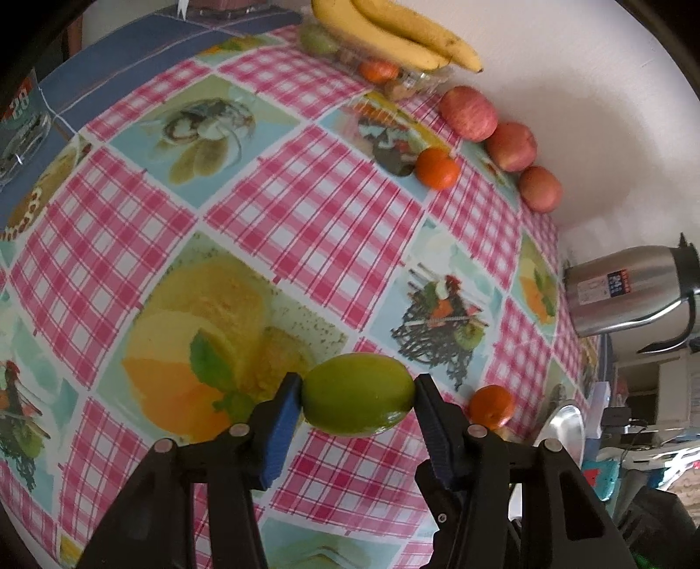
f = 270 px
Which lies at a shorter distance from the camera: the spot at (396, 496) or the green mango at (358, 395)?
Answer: the green mango at (358, 395)
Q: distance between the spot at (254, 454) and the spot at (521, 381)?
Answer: 264 millimetres
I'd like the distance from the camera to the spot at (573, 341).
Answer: 316 millimetres
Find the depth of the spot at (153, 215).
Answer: 121 millimetres
